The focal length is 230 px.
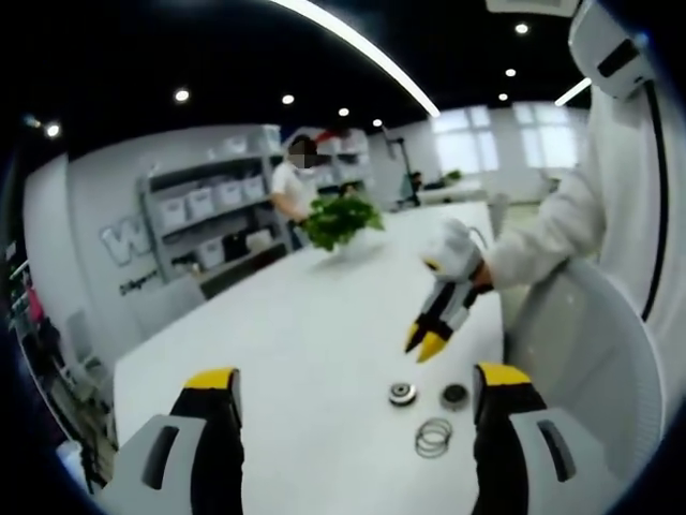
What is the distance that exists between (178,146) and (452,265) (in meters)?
3.19

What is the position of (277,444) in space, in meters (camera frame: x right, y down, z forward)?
(-0.115, 0.278, 0.256)

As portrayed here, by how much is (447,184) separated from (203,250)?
12.869 ft

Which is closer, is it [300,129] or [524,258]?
[524,258]

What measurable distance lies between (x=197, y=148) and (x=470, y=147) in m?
5.07

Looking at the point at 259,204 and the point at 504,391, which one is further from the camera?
the point at 259,204

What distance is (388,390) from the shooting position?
1.008ft

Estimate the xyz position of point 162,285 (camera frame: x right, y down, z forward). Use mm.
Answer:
(-2089, 241, 1874)

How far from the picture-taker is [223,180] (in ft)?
7.96

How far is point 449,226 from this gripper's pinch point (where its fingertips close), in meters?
0.24

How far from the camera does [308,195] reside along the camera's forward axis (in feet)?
5.77

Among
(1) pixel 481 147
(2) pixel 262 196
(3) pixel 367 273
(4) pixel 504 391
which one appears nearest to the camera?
(4) pixel 504 391

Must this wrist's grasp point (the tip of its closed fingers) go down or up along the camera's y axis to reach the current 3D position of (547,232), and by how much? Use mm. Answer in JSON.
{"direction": "up", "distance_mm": 107}

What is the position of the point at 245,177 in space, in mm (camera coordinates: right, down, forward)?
(-1392, -1141, 2631)

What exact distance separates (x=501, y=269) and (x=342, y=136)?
456.9 cm

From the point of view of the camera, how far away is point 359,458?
22.1 cm

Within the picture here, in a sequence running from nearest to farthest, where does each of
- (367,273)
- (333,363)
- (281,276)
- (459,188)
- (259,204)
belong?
(333,363), (367,273), (281,276), (259,204), (459,188)

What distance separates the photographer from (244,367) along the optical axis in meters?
0.46

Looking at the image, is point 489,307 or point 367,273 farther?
point 367,273

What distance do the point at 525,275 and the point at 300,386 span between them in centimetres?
43.3

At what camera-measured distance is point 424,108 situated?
4.17m

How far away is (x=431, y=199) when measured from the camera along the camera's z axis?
328.4 centimetres

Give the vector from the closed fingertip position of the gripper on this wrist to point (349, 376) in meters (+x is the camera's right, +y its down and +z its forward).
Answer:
(-0.006, 0.146, 0.267)

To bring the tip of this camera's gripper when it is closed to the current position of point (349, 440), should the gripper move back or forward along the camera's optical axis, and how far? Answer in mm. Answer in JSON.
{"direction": "forward", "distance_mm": 138}

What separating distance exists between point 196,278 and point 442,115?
5.48 m

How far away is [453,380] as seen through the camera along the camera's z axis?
1.006ft

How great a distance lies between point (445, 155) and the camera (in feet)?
14.50
